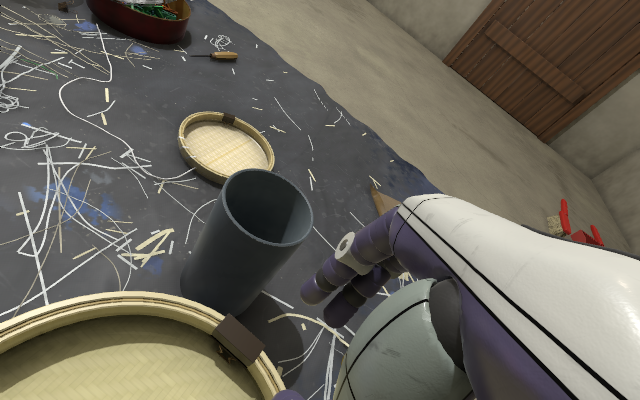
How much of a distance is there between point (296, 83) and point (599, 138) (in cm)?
245.2

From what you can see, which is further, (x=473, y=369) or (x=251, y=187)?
(x=251, y=187)

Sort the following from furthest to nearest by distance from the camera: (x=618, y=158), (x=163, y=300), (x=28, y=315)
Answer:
(x=618, y=158)
(x=163, y=300)
(x=28, y=315)

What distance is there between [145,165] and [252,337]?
0.445 meters

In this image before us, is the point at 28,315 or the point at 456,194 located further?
the point at 456,194

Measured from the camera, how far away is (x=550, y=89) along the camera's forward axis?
233.8 centimetres

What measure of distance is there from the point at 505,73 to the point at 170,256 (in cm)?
265.7

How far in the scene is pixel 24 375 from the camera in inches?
6.77

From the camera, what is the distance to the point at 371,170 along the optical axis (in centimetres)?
92.7

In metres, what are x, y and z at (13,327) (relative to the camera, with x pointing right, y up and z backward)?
(-0.151, -0.063, -0.164)

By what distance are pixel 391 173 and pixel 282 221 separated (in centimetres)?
59.9

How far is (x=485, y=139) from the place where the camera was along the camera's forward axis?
1.737 meters

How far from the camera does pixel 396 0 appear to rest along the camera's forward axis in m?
2.482

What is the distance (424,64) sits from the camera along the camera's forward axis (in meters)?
2.150

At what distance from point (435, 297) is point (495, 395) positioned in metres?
0.024

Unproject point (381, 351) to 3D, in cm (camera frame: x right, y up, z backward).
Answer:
(1.5, -3.6, -7.9)

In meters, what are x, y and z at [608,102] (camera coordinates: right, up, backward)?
(1.949, 0.659, -2.260)

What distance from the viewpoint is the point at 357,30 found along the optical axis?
6.034ft

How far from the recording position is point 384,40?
6.605 ft

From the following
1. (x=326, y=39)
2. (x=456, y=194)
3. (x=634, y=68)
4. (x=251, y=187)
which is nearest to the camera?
(x=251, y=187)

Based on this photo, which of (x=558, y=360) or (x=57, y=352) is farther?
(x=57, y=352)

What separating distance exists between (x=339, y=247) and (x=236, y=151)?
0.569m

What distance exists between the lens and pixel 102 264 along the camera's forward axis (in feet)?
1.399
